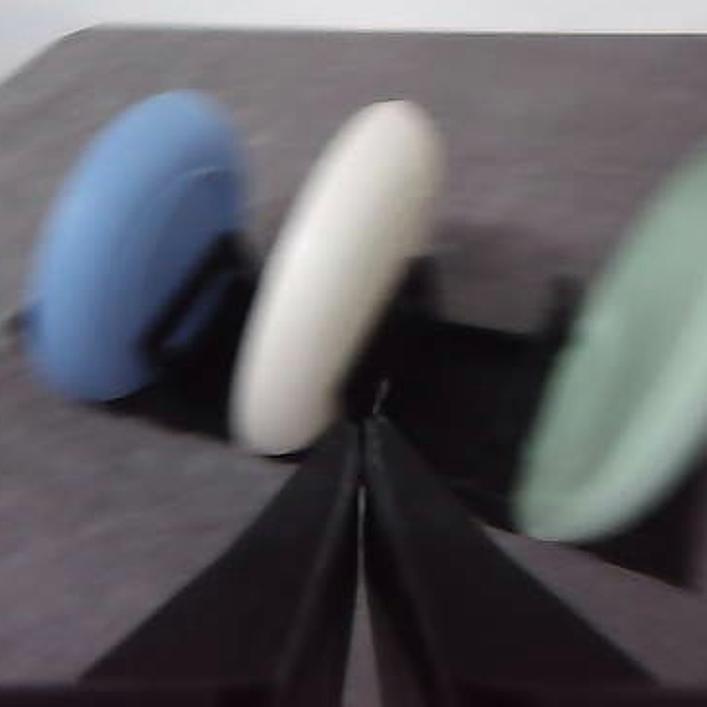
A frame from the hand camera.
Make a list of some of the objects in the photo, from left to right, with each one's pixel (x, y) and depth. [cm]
blue plate: [147, 197], 46.9 cm
white plate: [364, 209], 38.4 cm

